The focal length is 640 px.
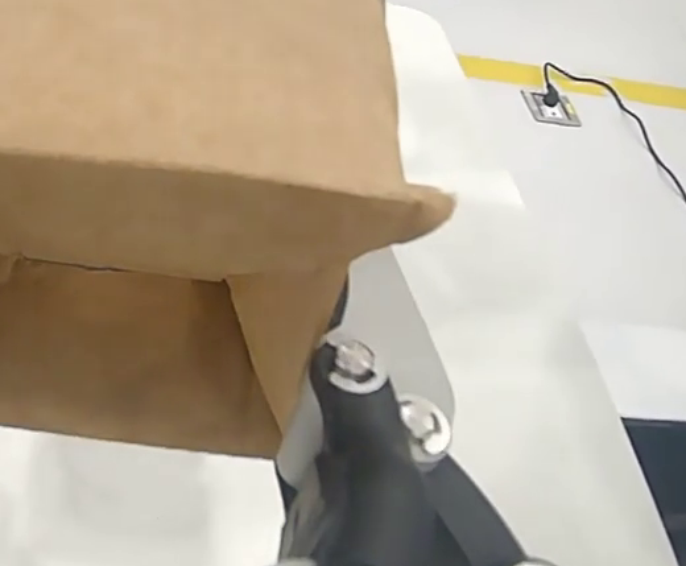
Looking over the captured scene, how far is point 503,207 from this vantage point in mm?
525

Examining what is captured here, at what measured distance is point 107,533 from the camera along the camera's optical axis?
281mm

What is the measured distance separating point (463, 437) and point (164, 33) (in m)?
0.340

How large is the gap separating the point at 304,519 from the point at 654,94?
213.2cm

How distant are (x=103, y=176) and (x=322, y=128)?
1.13 inches

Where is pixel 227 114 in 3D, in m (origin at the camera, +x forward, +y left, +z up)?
(0.080, 0.014, 0.021)

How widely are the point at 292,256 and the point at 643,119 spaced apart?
78.30 inches

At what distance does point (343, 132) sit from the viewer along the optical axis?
0.083 metres

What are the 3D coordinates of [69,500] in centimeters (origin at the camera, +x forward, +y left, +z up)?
(28.1, 12.1, -10.3)

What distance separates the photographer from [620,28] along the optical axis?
7.118ft

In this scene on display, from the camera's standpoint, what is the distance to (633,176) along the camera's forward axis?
171.8 cm

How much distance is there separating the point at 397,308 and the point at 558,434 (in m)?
0.335

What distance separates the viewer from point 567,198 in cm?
160.3

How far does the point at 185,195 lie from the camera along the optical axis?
0.078m

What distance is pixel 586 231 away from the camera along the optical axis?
155.2 centimetres

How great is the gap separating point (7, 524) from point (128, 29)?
259 mm

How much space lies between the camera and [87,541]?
27.6 centimetres

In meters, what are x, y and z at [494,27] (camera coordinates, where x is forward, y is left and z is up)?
(1.977, -0.436, 0.742)
